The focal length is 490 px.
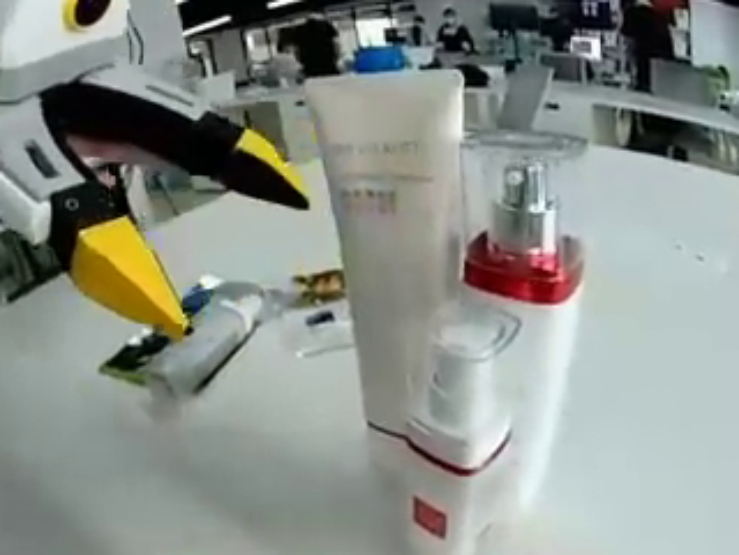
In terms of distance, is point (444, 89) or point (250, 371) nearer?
point (444, 89)

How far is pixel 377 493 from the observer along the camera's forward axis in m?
0.227

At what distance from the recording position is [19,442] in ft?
0.898

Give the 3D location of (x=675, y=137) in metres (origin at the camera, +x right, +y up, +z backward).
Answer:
(2.078, 1.018, -2.742)

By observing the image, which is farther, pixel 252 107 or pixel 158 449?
pixel 252 107

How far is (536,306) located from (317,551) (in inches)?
5.73

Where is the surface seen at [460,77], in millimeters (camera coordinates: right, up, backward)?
(32, 68, -154)

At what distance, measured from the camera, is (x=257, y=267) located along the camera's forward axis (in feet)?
1.650

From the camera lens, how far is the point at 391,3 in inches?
200.16

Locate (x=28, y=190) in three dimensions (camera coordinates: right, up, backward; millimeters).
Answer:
(-118, 36, -142)

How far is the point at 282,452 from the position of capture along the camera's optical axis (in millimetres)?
259

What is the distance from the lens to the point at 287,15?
514.8 cm

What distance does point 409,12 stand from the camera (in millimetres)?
5117

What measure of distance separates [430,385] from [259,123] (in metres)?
3.991

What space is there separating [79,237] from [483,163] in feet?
0.436

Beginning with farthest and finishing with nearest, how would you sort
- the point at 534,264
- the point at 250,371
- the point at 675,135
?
the point at 675,135 → the point at 250,371 → the point at 534,264

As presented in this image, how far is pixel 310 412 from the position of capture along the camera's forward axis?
0.288 m

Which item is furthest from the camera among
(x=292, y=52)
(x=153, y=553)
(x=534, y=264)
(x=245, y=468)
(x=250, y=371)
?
(x=292, y=52)

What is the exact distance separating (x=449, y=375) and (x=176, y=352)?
234 millimetres

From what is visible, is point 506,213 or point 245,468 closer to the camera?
point 506,213

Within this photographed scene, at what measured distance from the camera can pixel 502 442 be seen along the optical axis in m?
0.145

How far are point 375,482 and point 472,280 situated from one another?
12.9cm
